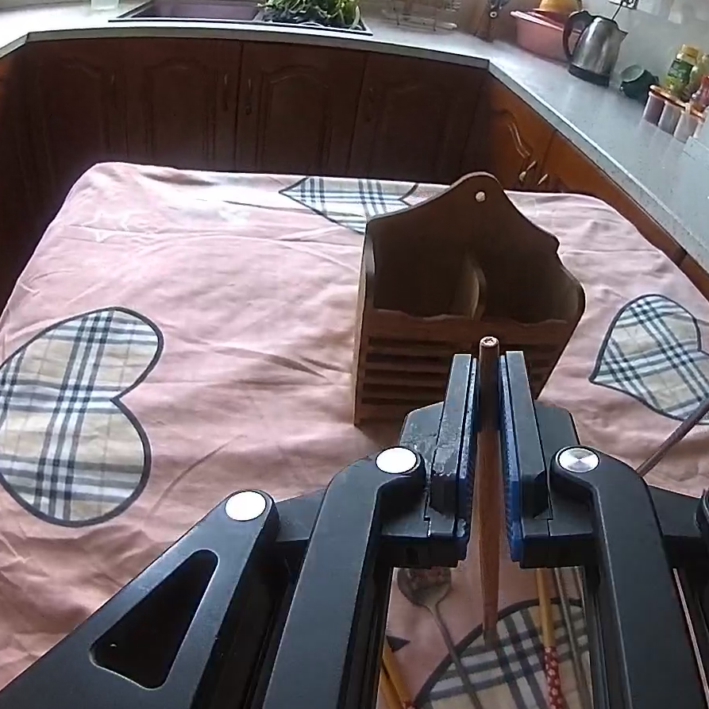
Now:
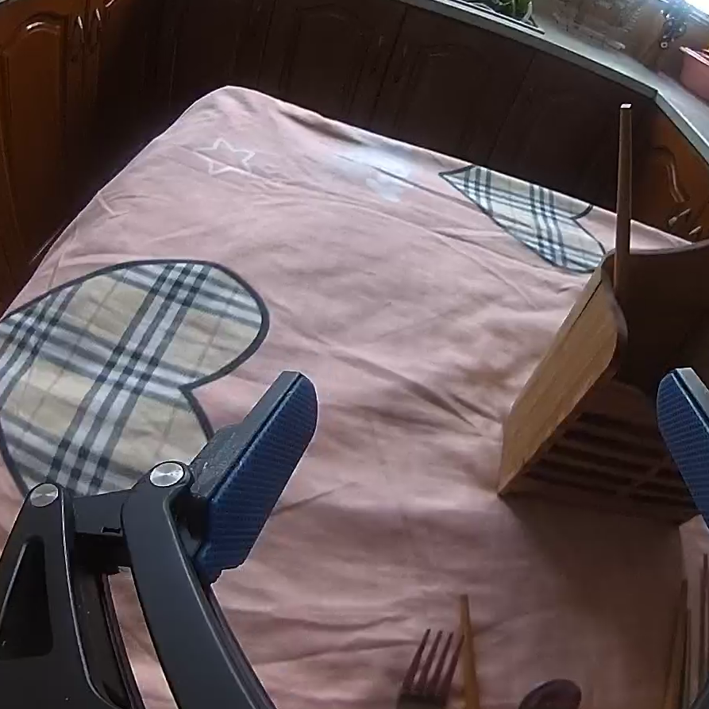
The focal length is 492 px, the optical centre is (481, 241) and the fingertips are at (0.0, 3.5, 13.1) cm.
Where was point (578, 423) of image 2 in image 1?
[368, 347]
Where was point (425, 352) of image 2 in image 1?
[281, 332]
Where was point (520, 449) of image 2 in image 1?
[355, 385]
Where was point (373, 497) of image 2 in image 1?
[257, 441]
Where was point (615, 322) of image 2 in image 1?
[367, 268]
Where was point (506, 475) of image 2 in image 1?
[354, 408]
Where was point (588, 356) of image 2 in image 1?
[362, 299]
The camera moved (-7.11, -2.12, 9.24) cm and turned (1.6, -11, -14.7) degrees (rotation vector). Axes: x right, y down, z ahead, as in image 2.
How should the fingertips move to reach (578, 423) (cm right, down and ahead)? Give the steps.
Match in image 1: (368, 347)
Lens distortion: too large to triangulate
Depth by eye ≈ 21.1 cm
Right of the camera ≈ 4.4 cm
Down from the camera ≈ 8.3 cm
From the fingertips = (right, down, depth) - fingertips = (4.4, 8.3, 21.1) - (0.0, 3.5, 13.1) = (4.4, 4.8, 8.0) cm
Would closing now pinch that exact spot? no
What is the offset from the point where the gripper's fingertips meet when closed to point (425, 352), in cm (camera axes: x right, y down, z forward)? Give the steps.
Match in image 1: (281, 332)
Lens distortion: too large to triangulate
Depth by eye ≈ 31.6 cm
Right of the camera = (x - centre x) · depth / focal length = (425 - 481) · 31.6 / 492 = -3.6 cm
Down from the camera = (y - centre y) · depth / focal length = (352 - 241) · 31.6 / 492 = 7.1 cm
From the fingertips = (right, down, depth) - fingertips = (-3.6, 7.1, 31.6) - (0.0, 3.5, 13.1) = (-3.6, 3.6, 18.5) cm
Would closing now pinch that exact spot? no
